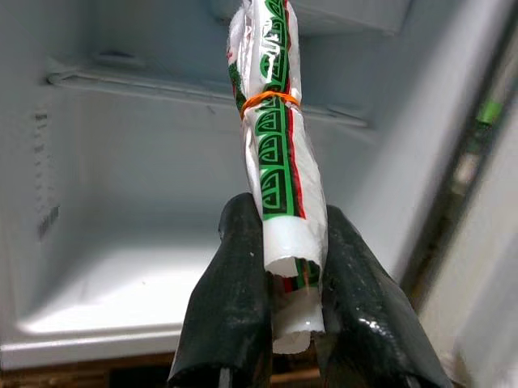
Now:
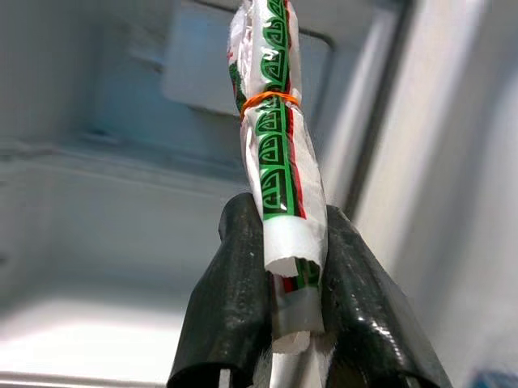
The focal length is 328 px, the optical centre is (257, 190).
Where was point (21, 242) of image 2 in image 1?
[66, 188]
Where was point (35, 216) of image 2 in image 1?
[73, 156]
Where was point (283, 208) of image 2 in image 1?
moved
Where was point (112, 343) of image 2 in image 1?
hidden
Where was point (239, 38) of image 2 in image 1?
moved
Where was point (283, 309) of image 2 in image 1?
moved
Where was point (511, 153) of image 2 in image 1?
out of view
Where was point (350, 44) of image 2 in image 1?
out of view
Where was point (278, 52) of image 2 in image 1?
moved
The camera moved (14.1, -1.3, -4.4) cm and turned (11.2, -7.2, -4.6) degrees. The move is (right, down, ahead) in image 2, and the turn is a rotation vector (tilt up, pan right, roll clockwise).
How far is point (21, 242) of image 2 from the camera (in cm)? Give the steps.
In image 1: (66, 188)
Lens distortion: small
Without the rotation = (66, 188) rotated by (-11.2, 7.2, 4.6) degrees = (114, 238)
Parallax in x = 114 - 21 = 93 px
Pixels from centre = 114 - 257 = -143 px
Depth = (focal length * move right - pixels from centre * move ahead) / parallax = (328 * 14.1 - (-143) * (-4.4)) / 93 = (4624.8 - 629.2) / 93 = 3995.6 / 93 = 43.0 cm
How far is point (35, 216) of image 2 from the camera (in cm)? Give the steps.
In image 1: (73, 156)
Lens distortion: small
Without the rotation = (73, 156) rotated by (-11.2, 7.2, 4.6) degrees = (125, 208)
Parallax in x = 125 - 35 = 90 px
Pixels from centre = 125 - 257 = -132 px
Depth = (focal length * move right - pixels from centre * move ahead) / parallax = (328 * 14.1 - (-132) * (-4.4)) / 90 = (4624.8 - 580.8) / 90 = 4044 / 90 = 44.9 cm
